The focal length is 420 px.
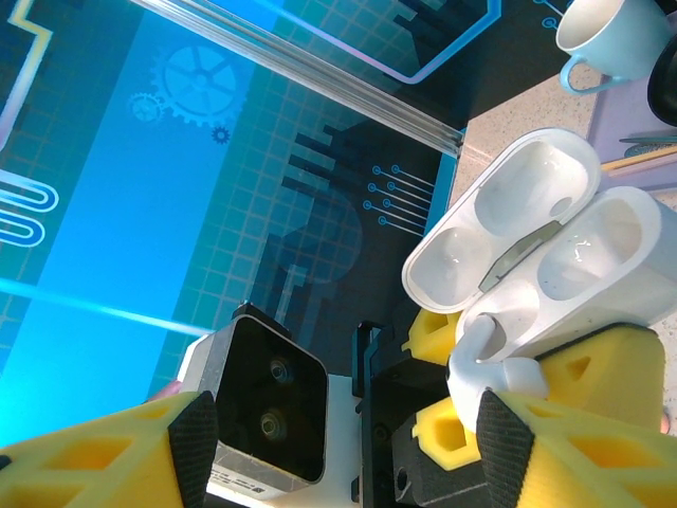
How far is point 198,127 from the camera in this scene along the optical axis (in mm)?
695

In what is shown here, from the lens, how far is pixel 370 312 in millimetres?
792

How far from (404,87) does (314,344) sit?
502mm

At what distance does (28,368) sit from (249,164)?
45.0 centimetres

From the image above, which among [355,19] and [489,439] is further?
[355,19]

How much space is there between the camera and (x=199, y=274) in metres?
0.681

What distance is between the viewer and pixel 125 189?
64.6 cm

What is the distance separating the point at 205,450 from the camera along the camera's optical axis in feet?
0.287

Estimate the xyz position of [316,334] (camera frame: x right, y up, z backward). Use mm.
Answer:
(-42, -138, -749)

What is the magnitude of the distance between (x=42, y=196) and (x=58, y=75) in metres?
0.186

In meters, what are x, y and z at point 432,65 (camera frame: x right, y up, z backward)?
(0.154, 0.323, -0.689)

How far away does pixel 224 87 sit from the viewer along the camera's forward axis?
0.715 m

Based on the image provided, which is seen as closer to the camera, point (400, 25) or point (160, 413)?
point (160, 413)

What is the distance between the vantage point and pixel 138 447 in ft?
0.215

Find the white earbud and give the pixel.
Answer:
[481, 361]

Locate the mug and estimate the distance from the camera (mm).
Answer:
(608, 36), 433 mm

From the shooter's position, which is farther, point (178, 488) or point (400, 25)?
point (400, 25)

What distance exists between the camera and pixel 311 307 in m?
0.748

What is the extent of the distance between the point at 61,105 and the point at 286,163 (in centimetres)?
35.3
